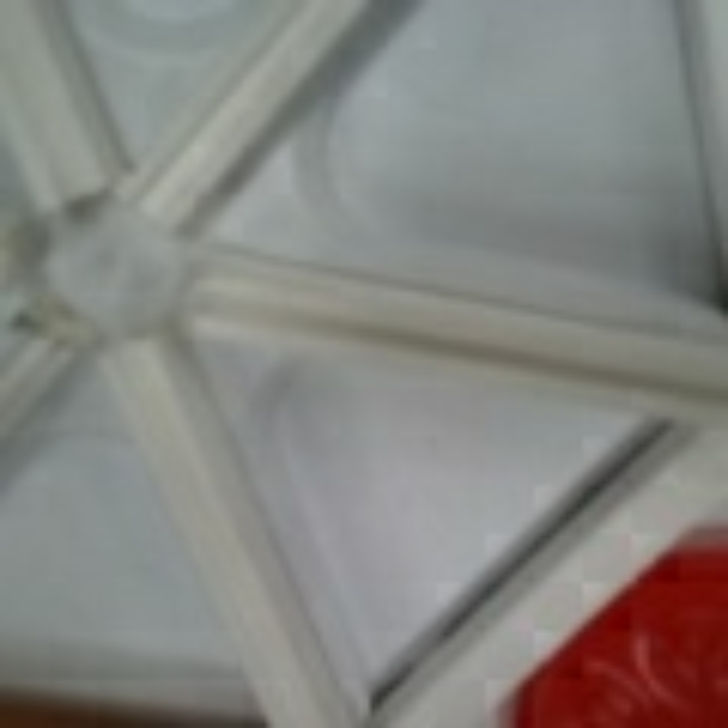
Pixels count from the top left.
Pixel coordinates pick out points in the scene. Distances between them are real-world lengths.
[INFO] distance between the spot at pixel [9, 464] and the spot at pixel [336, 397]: 0.048m
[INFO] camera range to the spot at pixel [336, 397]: 0.133m
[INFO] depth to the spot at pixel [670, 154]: 0.121m
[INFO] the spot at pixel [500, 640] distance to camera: 0.139m
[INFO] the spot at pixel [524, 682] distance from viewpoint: 0.146m
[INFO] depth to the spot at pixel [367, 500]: 0.139m
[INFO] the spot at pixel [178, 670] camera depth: 0.149m
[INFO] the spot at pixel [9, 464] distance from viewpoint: 0.132m
